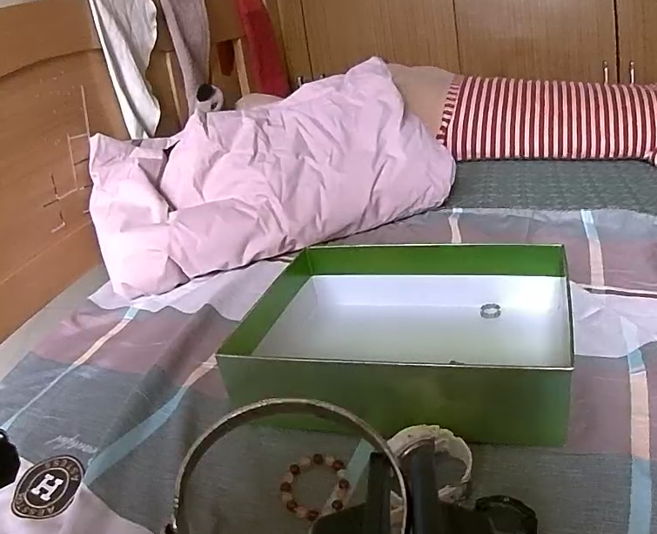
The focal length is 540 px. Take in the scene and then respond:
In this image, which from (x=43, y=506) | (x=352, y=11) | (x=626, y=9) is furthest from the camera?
(x=352, y=11)

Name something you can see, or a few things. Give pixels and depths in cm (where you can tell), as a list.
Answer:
- black watch (508, 515): 29.5 cm
- beaded bracelet (317, 489)
- green box (395, 393): 37.2 cm
- white band (439, 441)
- thin silver bangle (282, 408)

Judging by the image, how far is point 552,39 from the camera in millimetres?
1101

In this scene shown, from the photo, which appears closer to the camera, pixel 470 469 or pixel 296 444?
pixel 470 469

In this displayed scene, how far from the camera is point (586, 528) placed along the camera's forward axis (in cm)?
27.9

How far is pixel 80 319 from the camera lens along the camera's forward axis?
69.8cm

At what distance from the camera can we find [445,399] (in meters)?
0.361

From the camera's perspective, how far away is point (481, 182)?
0.915 metres

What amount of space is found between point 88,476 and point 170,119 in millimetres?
741

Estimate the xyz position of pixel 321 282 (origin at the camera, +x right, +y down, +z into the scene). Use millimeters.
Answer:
(-8, 17, 590)

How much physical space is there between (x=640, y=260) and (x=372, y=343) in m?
0.343

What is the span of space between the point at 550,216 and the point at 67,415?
0.673m

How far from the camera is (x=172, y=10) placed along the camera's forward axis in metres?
0.912

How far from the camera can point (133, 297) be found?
71.4cm

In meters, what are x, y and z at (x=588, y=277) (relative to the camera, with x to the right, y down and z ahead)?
(0.292, 0.007, 0.556)

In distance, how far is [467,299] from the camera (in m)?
0.542

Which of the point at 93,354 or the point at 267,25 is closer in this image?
the point at 93,354

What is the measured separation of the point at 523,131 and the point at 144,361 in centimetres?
80.7
